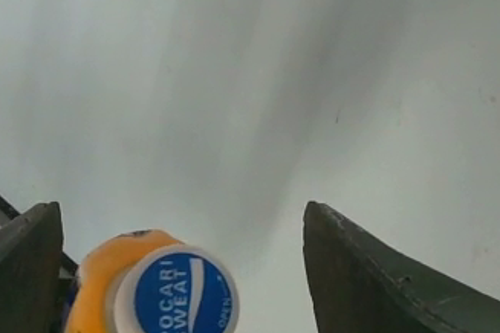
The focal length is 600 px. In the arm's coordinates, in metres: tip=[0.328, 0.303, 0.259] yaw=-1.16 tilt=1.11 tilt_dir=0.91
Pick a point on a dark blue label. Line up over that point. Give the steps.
Dark blue label: pixel (184, 298)
Where the gripper would land: (494, 178)
Error right in the image: about -0.009 m
Error up in the image: about -0.024 m
Image right, in the arm's axes = (cos(yaw), sin(yaw)) = (cos(-1.16), sin(-1.16)) = (0.399, -0.917)
Image up, in the arm's axes = (-sin(yaw), cos(yaw)) = (0.917, 0.399)
Move = error right * image right + error up * image up = -0.009 * (0.399, -0.917) + (-0.024) * (0.917, 0.399) = (-0.026, -0.001) m
Goal = tip + move = (0.328, 0.303) + (-0.026, -0.001) = (0.302, 0.302) m
Length of the move = sqrt((-0.026)^2 + (-0.001)^2) = 0.026 m
Lined up before the move (within 0.02 m)? 0.026 >= 0.02, so no
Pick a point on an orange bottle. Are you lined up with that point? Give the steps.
Orange bottle: pixel (153, 313)
Where the gripper would land: (494, 178)
Error right in the image: about -0.013 m
Error up in the image: about -0.028 m
Image right, in the arm's axes = (cos(yaw), sin(yaw)) = (cos(-1.16), sin(-1.16)) = (0.399, -0.917)
Image up, in the arm's axes = (-sin(yaw), cos(yaw)) = (0.917, 0.399)
Move = error right * image right + error up * image up = -0.013 * (0.399, -0.917) + (-0.028) * (0.917, 0.399) = (-0.031, 0.001) m
Goal = tip + move = (0.328, 0.303) + (-0.031, 0.001) = (0.297, 0.304) m
Length of the move = sqrt((-0.031)^2 + 0.001^2) = 0.031 m
Lined up (within 0.02 m)? 0.031 >= 0.02, so no
